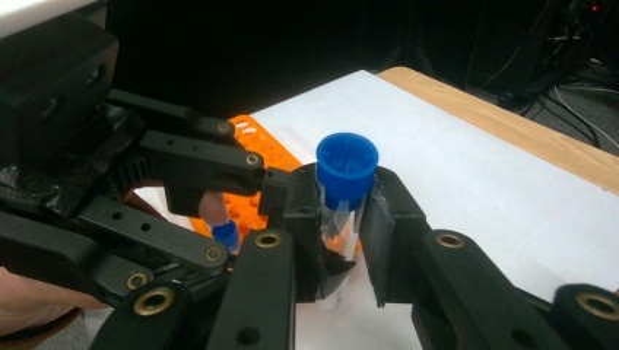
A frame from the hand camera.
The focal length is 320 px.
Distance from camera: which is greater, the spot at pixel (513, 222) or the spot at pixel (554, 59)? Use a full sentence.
Comparing the spot at pixel (554, 59) and the spot at pixel (513, 222), the more distant object is the spot at pixel (554, 59).
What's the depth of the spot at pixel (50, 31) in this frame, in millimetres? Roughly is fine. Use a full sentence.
Seen from the camera, the spot at pixel (50, 31) lies at a depth of 112 millimeters.
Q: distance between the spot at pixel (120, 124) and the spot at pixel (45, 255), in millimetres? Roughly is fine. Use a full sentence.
distance from the spot at pixel (120, 124) to the spot at pixel (45, 255) is roughly 58 millimeters
